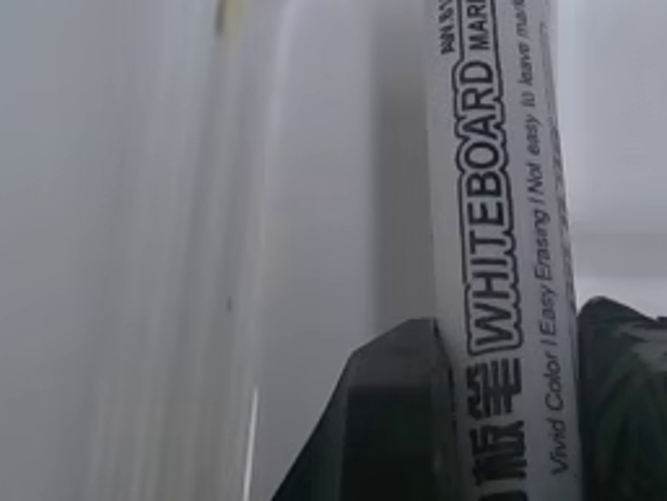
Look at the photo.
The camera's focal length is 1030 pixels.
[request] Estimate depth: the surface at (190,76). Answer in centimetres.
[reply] Approx. 16.1 centimetres
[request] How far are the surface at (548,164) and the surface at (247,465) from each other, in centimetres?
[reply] Approx. 7.1 centimetres
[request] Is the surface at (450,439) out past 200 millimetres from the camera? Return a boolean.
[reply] False
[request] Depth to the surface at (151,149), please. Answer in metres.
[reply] Approx. 0.154 metres
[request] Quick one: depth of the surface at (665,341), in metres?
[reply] Approx. 0.085 metres
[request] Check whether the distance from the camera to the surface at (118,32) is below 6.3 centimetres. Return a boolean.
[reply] False
